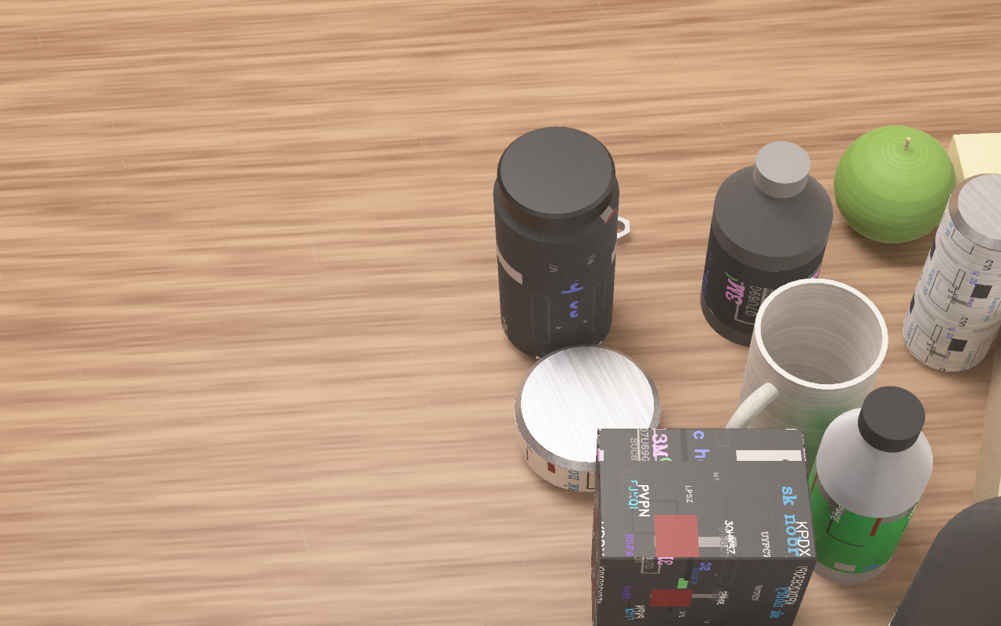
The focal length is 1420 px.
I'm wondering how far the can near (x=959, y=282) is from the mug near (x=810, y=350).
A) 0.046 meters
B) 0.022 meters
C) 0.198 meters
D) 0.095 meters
D

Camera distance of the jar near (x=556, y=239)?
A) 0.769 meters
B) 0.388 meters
A

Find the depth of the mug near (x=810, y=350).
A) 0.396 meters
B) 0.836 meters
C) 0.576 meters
B

